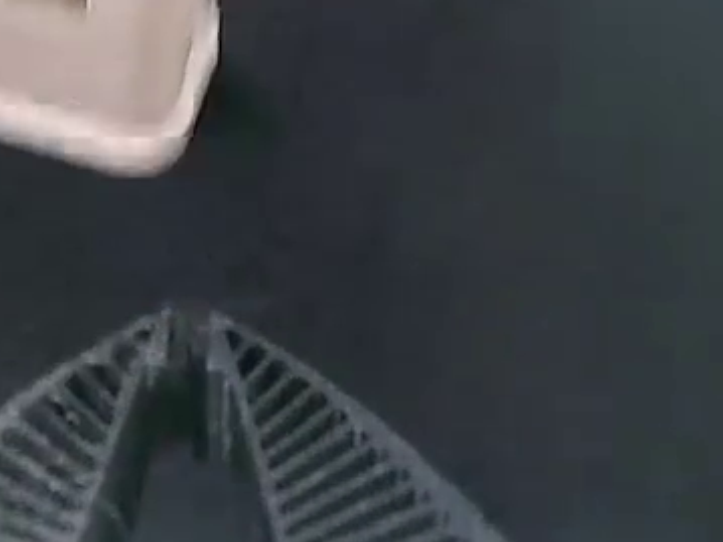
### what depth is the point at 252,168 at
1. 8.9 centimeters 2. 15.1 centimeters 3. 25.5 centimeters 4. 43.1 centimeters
3

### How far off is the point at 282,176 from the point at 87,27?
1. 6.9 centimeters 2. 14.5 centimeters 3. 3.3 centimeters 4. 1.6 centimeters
1

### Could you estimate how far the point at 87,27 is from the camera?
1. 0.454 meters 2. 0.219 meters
2

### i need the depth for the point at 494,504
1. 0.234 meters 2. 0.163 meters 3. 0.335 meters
1

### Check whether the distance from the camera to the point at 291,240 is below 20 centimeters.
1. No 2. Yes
1

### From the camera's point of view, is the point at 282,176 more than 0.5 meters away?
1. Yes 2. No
2

